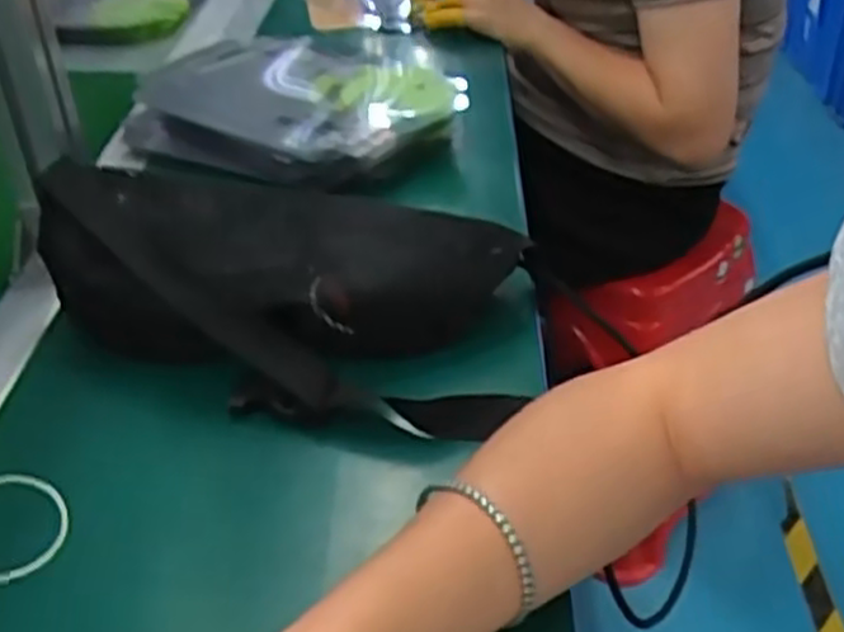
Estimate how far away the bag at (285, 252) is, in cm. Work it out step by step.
Opposite edges: (37, 181), (530, 249)
Real span ≈ 29.2 cm
Span in the image = √((530 − 37)² + (249 − 181)²) = 498 px
Focal length ≈ 910 px
Distance = focal length × real span ÷ span in the image = 910 × 29.2 ÷ 498 = 53.4 cm
